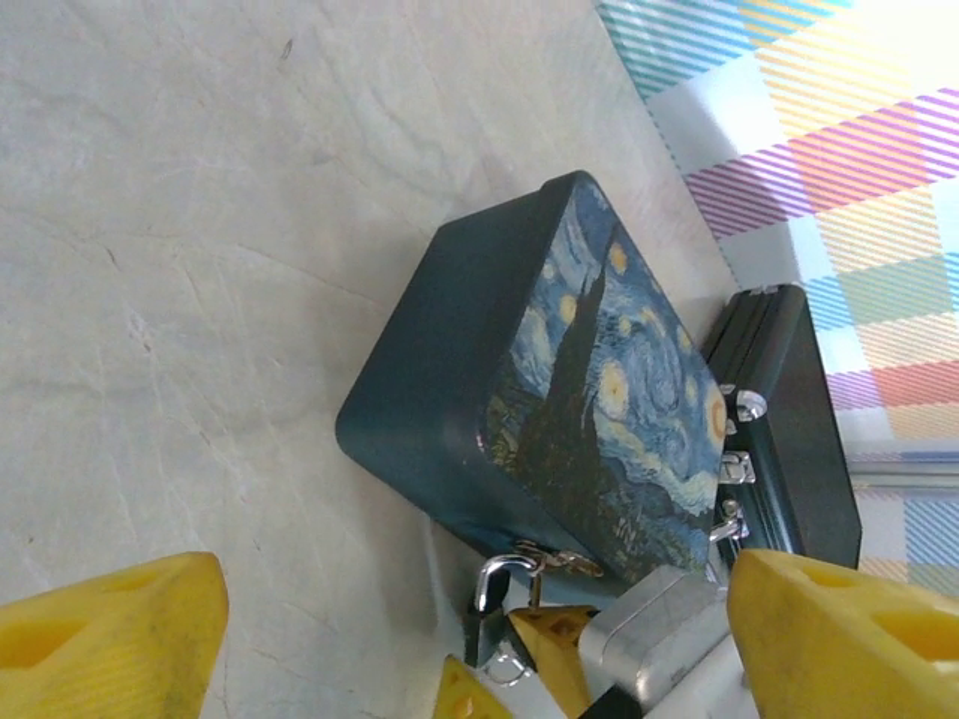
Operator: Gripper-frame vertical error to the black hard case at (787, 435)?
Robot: down by 16.8 cm
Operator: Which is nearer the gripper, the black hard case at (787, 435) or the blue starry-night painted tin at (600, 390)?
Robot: the blue starry-night painted tin
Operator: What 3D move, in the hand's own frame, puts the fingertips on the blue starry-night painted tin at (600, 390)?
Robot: right by 4.8 cm, down by 3.4 cm, forward by 12.5 cm
